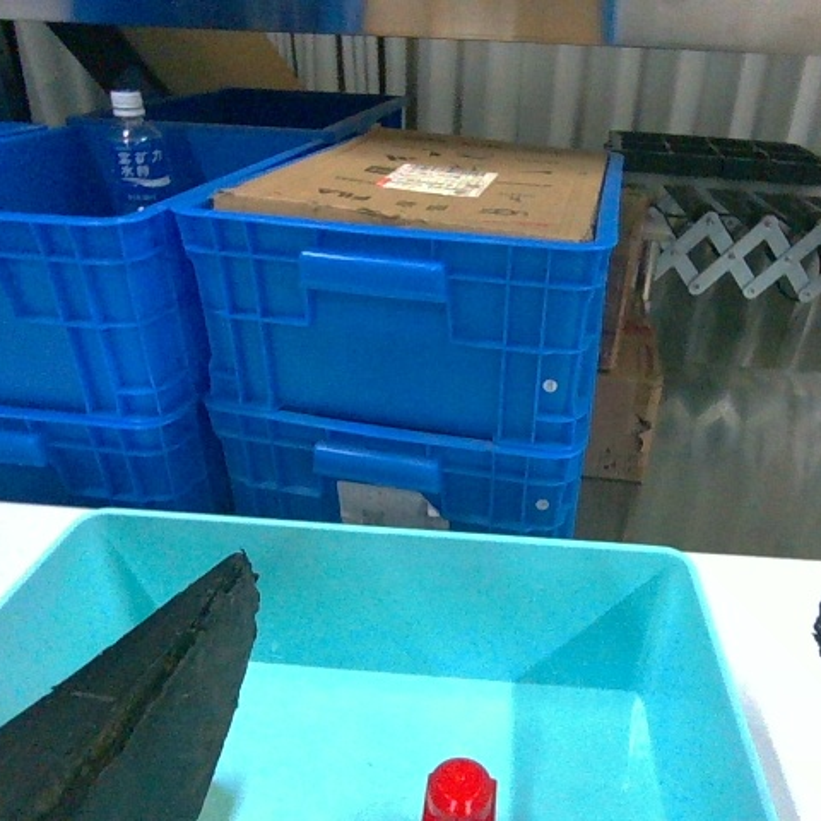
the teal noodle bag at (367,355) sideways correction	Not in the image
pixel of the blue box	(602,567)
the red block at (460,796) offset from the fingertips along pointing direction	3.7 inches
